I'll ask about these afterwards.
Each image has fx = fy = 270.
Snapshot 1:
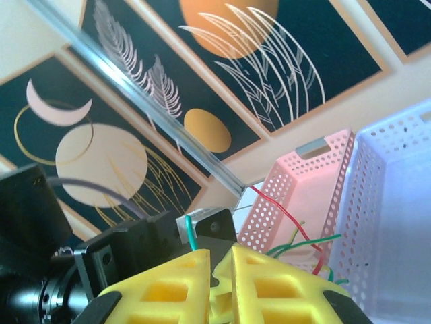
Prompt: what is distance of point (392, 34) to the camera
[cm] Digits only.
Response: 46.1

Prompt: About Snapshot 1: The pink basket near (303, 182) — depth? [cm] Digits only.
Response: 65.3

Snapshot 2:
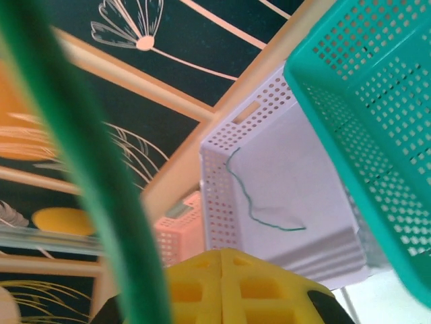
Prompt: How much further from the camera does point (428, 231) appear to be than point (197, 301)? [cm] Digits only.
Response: 18.7

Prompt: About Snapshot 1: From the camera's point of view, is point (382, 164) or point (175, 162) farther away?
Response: point (175, 162)

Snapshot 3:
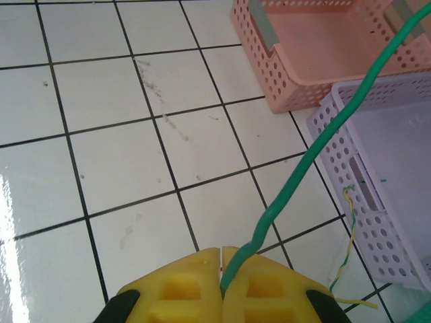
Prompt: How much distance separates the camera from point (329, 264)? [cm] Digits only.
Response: 32.9

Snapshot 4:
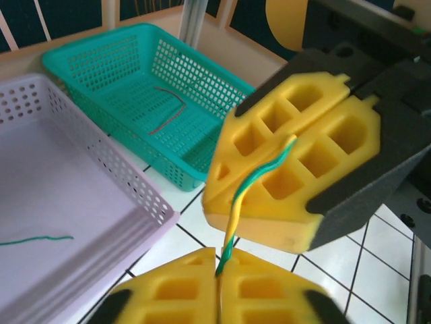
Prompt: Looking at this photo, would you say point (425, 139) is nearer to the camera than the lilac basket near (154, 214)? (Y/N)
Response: Y.

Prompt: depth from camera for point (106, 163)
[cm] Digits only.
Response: 42.0

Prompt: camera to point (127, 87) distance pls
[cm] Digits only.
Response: 57.8

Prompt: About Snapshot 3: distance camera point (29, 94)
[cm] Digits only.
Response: 30.6

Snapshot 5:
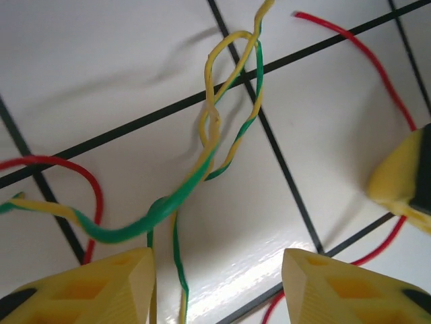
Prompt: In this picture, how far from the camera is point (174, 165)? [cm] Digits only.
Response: 12.0

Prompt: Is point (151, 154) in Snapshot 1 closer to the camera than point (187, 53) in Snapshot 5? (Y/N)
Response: N.

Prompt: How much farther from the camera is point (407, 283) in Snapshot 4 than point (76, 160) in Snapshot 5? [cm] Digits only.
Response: 37.1

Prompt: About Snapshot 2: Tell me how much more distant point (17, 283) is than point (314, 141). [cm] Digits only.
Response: 25.2

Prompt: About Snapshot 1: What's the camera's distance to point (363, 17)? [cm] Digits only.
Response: 46.3

